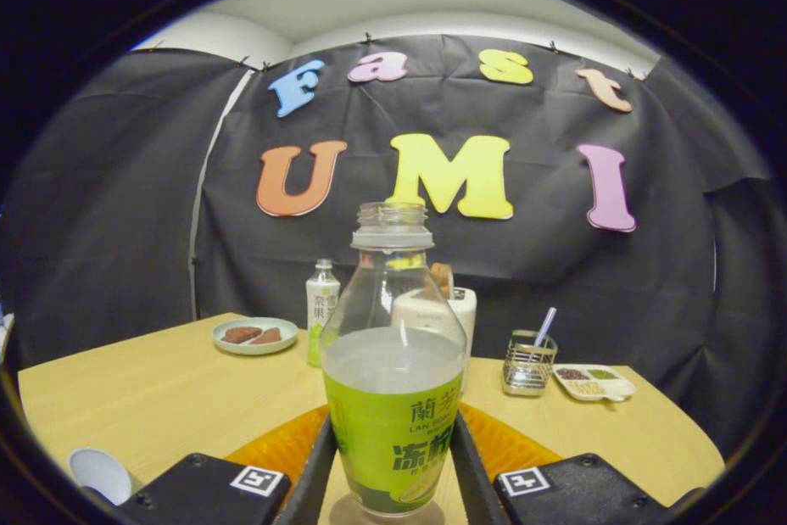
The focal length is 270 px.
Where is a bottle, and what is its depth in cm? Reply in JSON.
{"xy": [394, 359], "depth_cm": 9.7}
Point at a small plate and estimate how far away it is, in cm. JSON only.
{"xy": [240, 349], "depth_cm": 47.6}
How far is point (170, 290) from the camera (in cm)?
73.0
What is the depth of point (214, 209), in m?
0.755
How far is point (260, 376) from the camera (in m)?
0.412
